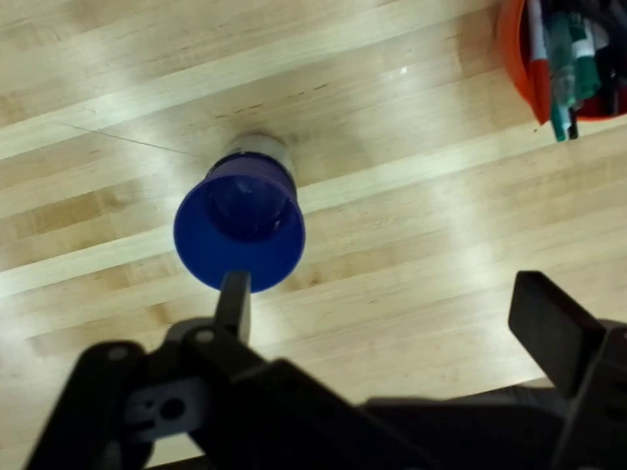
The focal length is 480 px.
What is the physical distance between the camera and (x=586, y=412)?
0.277 ft

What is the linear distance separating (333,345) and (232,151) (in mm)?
250

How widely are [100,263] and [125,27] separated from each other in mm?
232

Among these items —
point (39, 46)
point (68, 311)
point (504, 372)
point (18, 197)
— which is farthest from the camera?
point (504, 372)

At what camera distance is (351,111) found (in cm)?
44.0

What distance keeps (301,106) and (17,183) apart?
0.285 meters

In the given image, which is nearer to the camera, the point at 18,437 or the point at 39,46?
the point at 39,46

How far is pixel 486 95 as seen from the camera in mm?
437

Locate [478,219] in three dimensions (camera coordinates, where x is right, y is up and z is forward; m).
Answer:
(0.162, 0.015, 0.480)

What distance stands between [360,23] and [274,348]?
0.339 m

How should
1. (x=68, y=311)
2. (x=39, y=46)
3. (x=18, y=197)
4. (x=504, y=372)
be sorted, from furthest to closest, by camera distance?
(x=504, y=372), (x=68, y=311), (x=18, y=197), (x=39, y=46)

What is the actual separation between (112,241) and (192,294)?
97 mm

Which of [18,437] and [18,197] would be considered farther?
[18,437]

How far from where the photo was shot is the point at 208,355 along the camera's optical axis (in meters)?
0.105

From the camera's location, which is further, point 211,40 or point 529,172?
point 529,172

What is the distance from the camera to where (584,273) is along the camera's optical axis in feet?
1.644

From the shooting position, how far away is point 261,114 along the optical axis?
43.7 centimetres

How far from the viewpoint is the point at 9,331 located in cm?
51.6

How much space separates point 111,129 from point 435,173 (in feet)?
1.009

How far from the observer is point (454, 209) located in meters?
0.476

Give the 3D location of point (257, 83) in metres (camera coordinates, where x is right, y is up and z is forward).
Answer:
(-0.050, 0.136, 0.427)

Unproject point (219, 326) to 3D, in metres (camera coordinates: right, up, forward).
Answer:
(-0.023, -0.023, 0.118)

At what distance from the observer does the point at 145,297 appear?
50.5cm
